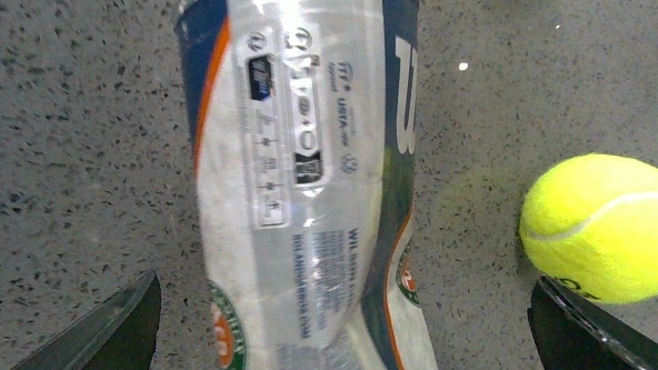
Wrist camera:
Seen from the wrist camera, the ball near (x=589, y=210) is offset from the fingertips by 0.110 m right.
Measured at the fingertips, my distance to the can near (x=298, y=35) is 0.056 m.
Seen from the camera, the ball near (x=589, y=210) lies at a depth of 0.180 m.
